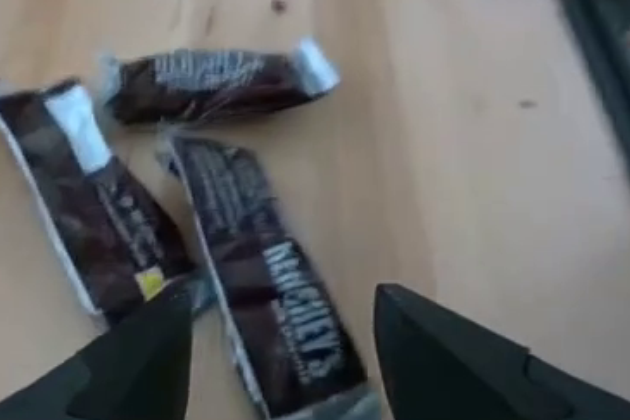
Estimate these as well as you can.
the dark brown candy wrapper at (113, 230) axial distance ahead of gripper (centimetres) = 3
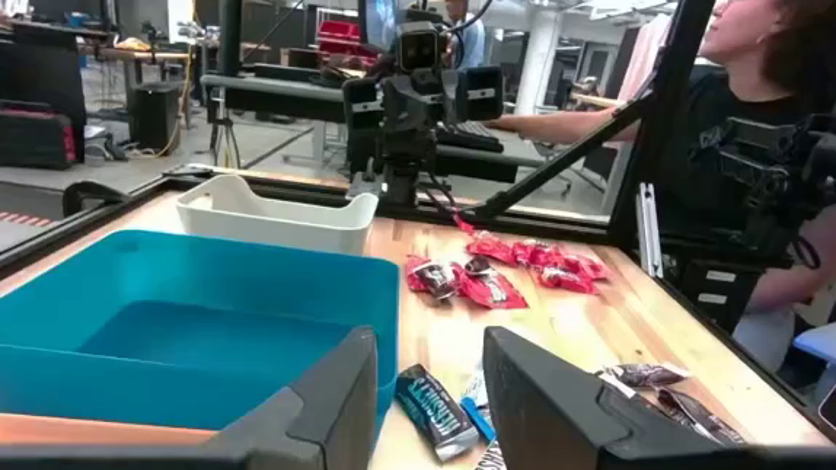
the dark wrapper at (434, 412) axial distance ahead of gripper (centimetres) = 17
